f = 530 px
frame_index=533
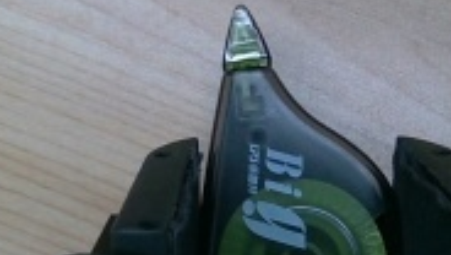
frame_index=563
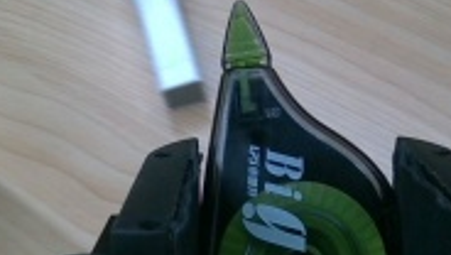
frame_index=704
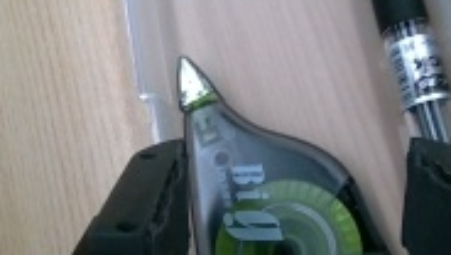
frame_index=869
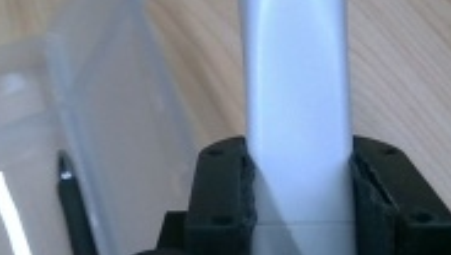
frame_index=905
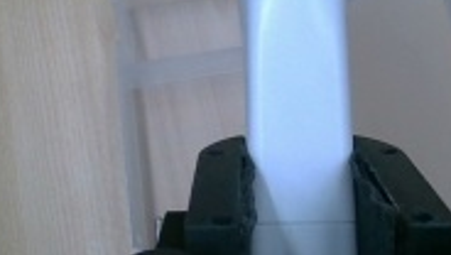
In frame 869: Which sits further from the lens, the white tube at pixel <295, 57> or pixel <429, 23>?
pixel <429, 23>
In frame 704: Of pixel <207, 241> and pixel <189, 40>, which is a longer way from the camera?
pixel <189, 40>
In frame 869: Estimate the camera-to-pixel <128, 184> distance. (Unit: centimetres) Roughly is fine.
24
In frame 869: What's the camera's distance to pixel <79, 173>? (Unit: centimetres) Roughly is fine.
24
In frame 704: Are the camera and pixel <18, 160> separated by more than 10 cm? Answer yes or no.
yes
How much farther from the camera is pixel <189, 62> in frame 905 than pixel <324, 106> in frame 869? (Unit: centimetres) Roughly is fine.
14
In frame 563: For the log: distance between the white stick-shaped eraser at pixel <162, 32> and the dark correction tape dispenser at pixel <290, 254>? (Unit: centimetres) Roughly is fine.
18
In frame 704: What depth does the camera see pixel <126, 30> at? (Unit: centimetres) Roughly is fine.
15
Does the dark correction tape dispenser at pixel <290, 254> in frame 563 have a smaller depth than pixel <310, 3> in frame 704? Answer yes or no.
yes
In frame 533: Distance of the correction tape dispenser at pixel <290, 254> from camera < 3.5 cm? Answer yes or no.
no
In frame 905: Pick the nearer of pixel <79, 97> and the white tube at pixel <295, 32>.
white tube at pixel <295, 32>
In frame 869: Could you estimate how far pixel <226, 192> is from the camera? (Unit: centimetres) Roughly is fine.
8
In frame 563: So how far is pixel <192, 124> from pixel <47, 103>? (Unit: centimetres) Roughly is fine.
7
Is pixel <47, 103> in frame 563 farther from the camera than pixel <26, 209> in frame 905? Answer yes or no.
yes
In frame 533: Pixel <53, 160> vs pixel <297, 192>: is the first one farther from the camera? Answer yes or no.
yes
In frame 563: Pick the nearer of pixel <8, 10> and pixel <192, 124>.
pixel <192, 124>
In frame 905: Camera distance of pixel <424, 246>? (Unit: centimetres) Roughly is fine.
7
